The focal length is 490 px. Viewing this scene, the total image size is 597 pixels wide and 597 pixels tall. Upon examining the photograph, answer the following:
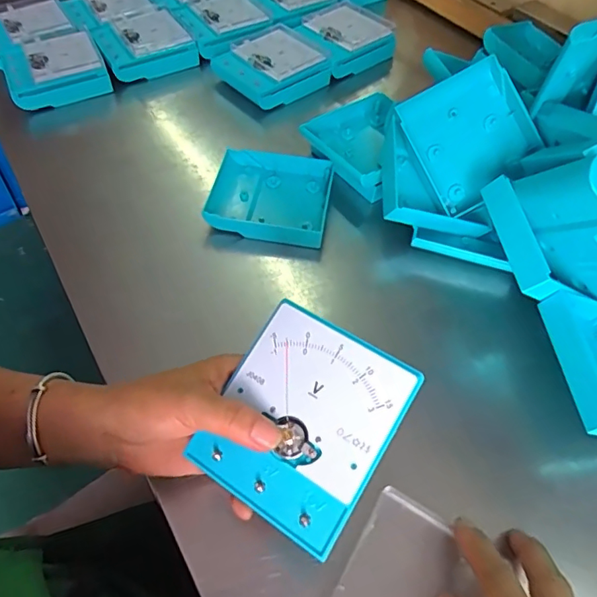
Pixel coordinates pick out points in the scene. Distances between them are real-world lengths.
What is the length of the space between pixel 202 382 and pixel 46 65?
0.495 meters

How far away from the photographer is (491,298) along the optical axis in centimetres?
45.9

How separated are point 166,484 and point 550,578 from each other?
246mm

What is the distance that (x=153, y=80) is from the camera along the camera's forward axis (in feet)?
2.034

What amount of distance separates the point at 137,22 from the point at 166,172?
27.4cm

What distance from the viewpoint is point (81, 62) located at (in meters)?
0.567

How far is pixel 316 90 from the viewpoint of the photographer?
2.013 feet

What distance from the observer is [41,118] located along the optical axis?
1.895 feet

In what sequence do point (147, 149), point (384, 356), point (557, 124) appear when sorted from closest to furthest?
1. point (384, 356)
2. point (557, 124)
3. point (147, 149)

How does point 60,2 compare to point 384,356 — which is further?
point 60,2

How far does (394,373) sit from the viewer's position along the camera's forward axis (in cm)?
28.9

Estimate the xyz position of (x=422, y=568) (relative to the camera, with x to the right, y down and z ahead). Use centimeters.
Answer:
(7.8, 17.2, 32.8)

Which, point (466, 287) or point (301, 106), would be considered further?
point (301, 106)

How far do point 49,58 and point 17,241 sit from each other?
37.01 inches

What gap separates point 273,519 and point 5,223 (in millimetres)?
1457

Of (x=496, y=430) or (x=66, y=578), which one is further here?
(x=496, y=430)

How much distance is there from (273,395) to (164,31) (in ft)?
1.821

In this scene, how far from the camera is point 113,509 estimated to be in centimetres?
50.2

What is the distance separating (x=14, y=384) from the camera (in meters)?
0.322

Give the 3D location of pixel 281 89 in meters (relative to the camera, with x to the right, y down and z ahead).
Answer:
(-0.021, -0.250, 0.578)

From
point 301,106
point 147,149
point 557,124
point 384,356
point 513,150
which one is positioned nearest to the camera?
point 384,356

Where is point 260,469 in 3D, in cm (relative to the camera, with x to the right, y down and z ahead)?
(-2.2, 9.7, 28.5)

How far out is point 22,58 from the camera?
583 millimetres
